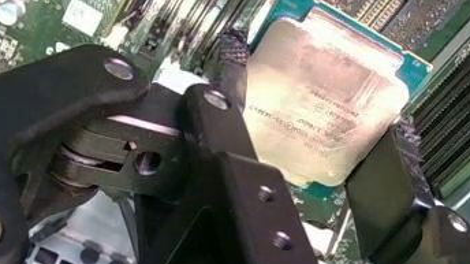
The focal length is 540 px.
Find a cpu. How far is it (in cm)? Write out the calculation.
Position in the image: (329, 92)
Edge pixels: (249, 56), (380, 135)
Span in pixels = √((380 - 249)² + (135 - 56)²) = 153 px
True span ≈ 4.2 cm
Depth = focal length × true span / span in pixels = 540 × 4.2 / 153 = 14.8 cm
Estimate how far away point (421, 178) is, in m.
0.14
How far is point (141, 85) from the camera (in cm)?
10.6
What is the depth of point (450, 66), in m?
0.23
